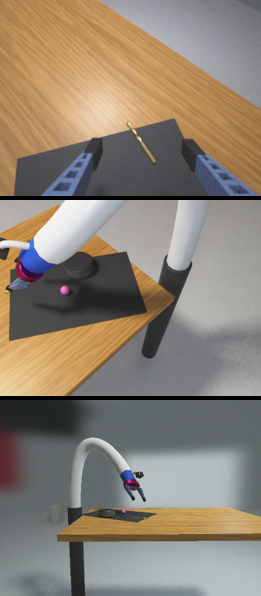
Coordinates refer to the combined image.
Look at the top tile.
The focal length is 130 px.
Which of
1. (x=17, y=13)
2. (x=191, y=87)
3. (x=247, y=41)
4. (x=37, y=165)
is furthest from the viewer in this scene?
(x=247, y=41)

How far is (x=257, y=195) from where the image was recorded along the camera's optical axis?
0.06 meters

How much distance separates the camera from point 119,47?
315 millimetres

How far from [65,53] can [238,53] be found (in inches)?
94.32

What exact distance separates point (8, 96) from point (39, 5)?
28.4 cm

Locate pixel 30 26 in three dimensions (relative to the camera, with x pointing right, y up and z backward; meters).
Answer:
(-0.229, 0.163, -0.301)

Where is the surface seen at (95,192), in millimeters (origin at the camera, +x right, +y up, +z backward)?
(-43, -117, -163)

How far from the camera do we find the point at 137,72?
0.927 feet

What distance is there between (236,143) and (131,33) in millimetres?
335

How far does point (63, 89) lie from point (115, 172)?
160 mm

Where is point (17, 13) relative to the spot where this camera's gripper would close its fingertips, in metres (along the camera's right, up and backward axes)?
(-0.284, 0.248, -0.203)

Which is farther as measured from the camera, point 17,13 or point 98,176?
point 17,13

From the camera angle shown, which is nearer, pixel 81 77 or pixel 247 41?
pixel 81 77

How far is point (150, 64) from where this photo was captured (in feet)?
0.99

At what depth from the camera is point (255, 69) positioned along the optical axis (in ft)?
5.71

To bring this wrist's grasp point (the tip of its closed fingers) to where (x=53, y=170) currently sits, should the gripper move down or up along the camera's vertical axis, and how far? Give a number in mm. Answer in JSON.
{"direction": "down", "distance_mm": 50}

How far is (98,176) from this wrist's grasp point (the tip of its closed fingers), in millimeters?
98

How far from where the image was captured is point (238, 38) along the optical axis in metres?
2.11

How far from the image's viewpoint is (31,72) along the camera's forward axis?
23.9cm

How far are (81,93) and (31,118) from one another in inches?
3.22

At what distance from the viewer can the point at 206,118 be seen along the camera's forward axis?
0.25m

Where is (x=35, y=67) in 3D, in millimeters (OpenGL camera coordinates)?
(-177, 57, -246)

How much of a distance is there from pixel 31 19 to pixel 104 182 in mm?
387

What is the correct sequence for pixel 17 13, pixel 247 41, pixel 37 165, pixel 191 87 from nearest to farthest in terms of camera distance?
pixel 37 165 → pixel 191 87 → pixel 17 13 → pixel 247 41

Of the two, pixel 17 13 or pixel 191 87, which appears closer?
pixel 191 87

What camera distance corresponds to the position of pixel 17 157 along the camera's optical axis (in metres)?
0.17

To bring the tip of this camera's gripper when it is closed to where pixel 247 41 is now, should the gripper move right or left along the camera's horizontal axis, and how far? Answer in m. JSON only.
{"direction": "right", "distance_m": 1.863}
